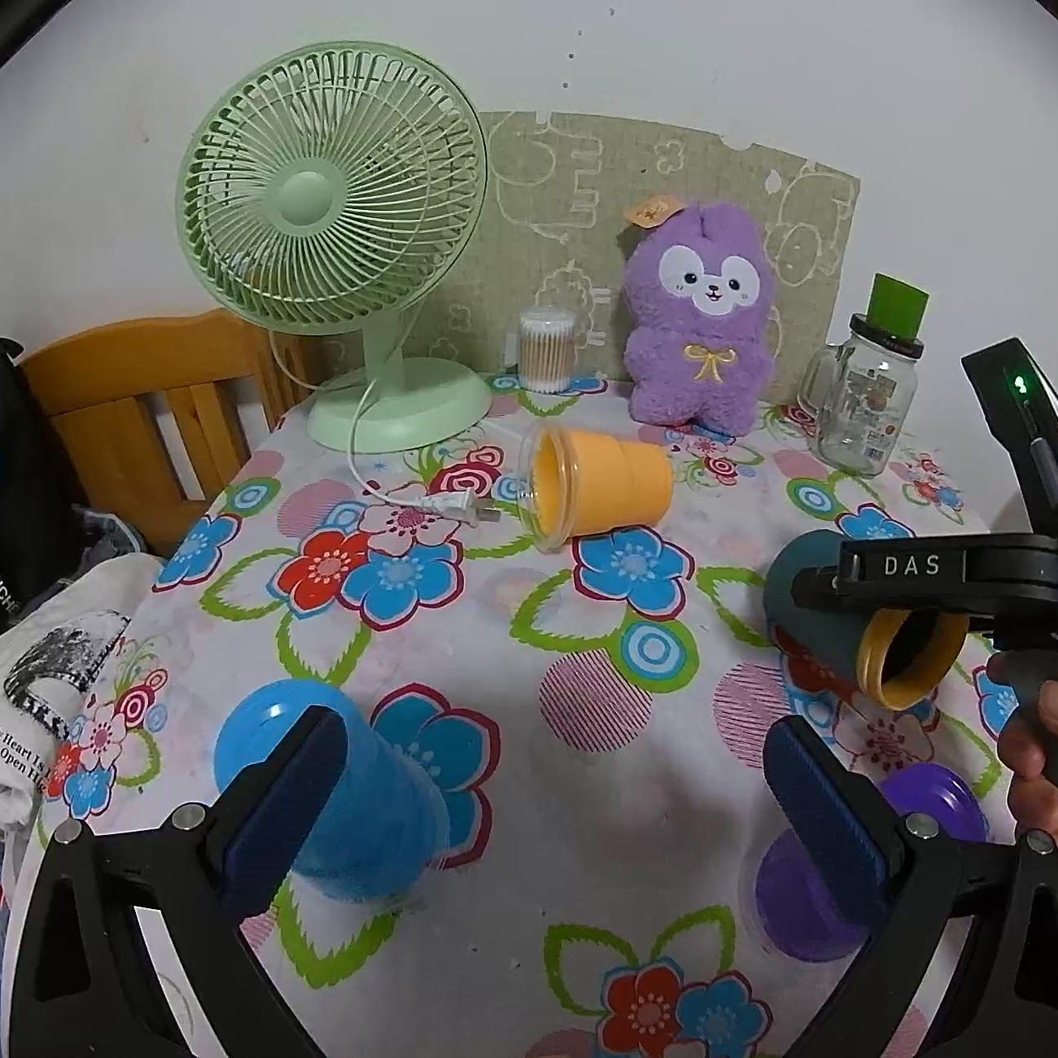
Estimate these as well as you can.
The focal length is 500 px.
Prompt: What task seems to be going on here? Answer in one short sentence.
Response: Grippers are being used to handle the cups on the table.

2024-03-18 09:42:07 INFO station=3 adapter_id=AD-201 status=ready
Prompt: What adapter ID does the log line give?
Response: The adapter ID is AD-201.

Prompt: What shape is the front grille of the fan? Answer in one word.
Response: Round

Prompt: Distance of the purple plush at <699, 318> from the lens, in cm?
Response: 37 centimeters

Prompt: Please estimate the real-world length of the orange cup at <597, 489>, taking its longest visible dimension. (Unit: cm)
Response: 10 centimeters

Prompt: I'm curious how wide the orange cup at <597, 489> is. (Unit: cm)
Response: 6 centimeters

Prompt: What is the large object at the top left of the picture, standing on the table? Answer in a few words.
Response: A green electric fan

Prompt: Which is further into the scene, the green fan at <337, 245> or the cotton swab jar at <546, 351>?
Response: the cotton swab jar

